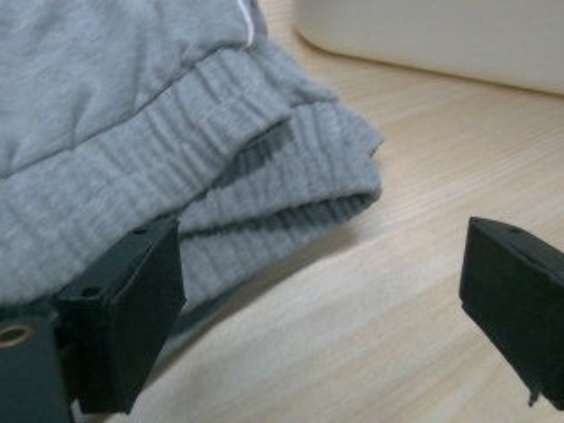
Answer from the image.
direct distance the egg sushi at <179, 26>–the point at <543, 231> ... not in frame
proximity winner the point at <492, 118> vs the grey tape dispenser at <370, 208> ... not in view
